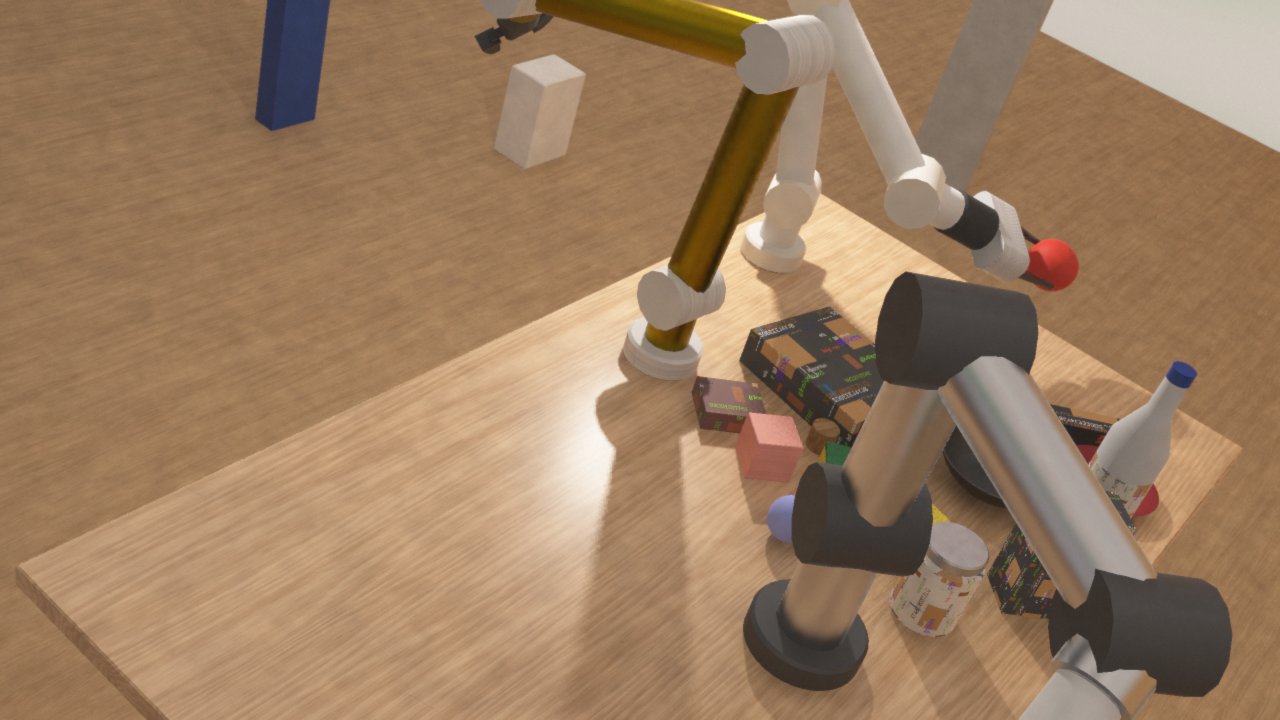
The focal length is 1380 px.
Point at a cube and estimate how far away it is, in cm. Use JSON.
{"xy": [768, 447], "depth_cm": 170.4}
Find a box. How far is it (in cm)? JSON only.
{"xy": [725, 403], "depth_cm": 179.8}
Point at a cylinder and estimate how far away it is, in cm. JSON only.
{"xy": [821, 435], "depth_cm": 179.2}
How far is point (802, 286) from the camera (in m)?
2.14
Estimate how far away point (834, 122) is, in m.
4.81
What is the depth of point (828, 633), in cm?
146.2
